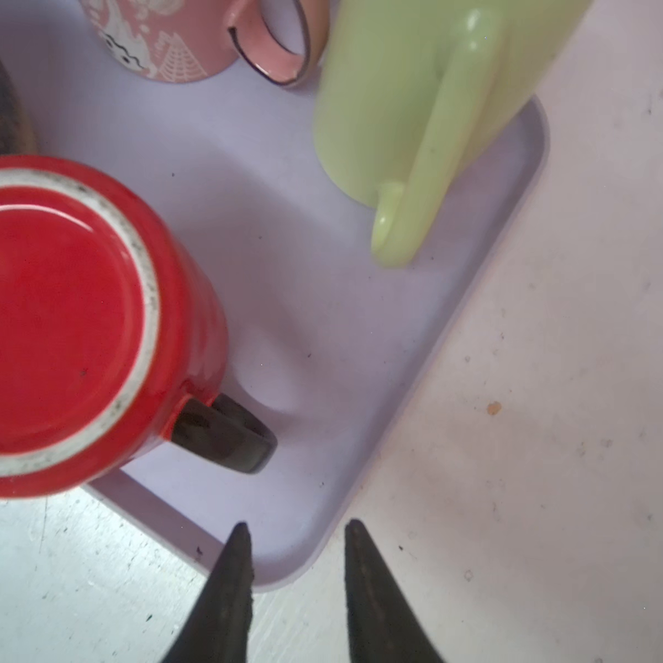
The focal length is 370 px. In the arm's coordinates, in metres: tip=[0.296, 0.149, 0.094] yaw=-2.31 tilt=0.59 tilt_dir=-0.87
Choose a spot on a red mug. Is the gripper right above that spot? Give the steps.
Red mug: pixel (38, 335)
Spot straight below the gripper: (272, 466)
Offset right in the picture ≈ -0.061 m
Offset up in the picture ≈ 0.050 m
Picture right, in the arm's axes = (cos(yaw), sin(yaw)) = (cos(-2.31), sin(-2.31)) = (-0.674, -0.739)
Picture up, in the arm's axes = (-sin(yaw), cos(yaw)) = (0.739, -0.674)
Move = offset right × picture right + offset up × picture up = -0.061 × (-0.674, -0.739) + 0.050 × (0.739, -0.674) = (0.078, 0.011) m
Goal = tip + move = (0.296, 0.149) + (0.078, 0.011) = (0.374, 0.160) m
Length of the move = √(0.078² + 0.011²) = 0.079 m
Lined up (within 0.02 m)? 0.079 ≥ 0.02, so no
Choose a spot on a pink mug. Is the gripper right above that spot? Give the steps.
Pink mug: pixel (175, 40)
Spot straight below the gripper: (272, 466)
Offset right in the picture ≈ -0.043 m
Offset up in the picture ≈ 0.177 m
Picture right, in the arm's axes = (cos(yaw), sin(yaw)) = (cos(-2.31), sin(-2.31)) = (-0.674, -0.739)
Picture up, in the arm's axes = (-sin(yaw), cos(yaw)) = (0.739, -0.674)
Move = offset right × picture right + offset up × picture up = -0.043 × (-0.674, -0.739) + 0.177 × (0.739, -0.674) = (0.160, -0.088) m
Goal = tip + move = (0.296, 0.149) + (0.160, -0.088) = (0.456, 0.061) m
Length of the move = √(0.160² + (-0.088)²) = 0.183 m
Lined up (within 0.02 m)? 0.183 ≥ 0.02, so no
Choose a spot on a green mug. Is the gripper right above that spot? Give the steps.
Green mug: pixel (432, 72)
Spot straight below the gripper: (272, 466)
Offset right in the picture ≈ 0.044 m
Offset up in the picture ≈ 0.123 m
Picture right, in the arm's axes = (cos(yaw), sin(yaw)) = (cos(-2.31), sin(-2.31)) = (-0.674, -0.739)
Picture up, in the arm's axes = (-sin(yaw), cos(yaw)) = (0.739, -0.674)
Move = offset right × picture right + offset up × picture up = 0.044 × (-0.674, -0.739) + 0.123 × (0.739, -0.674) = (0.061, -0.115) m
Goal = tip + move = (0.296, 0.149) + (0.061, -0.115) = (0.357, 0.034) m
Length of the move = √(0.061² + (-0.115)²) = 0.130 m
Lined up (within 0.02 m)? 0.130 ≥ 0.02, so no
